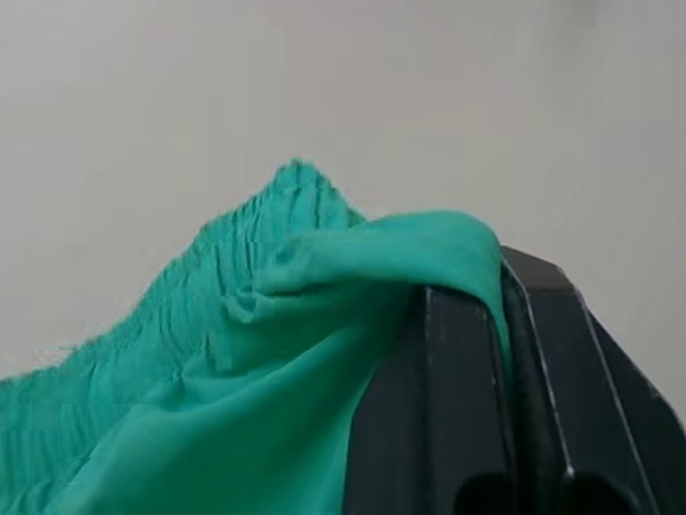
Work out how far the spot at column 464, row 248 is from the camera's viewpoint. I'd say 3.1 inches.
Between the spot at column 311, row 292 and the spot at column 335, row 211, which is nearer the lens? The spot at column 311, row 292 is the nearer one.
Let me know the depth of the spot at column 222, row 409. I'd say 3.8 inches.
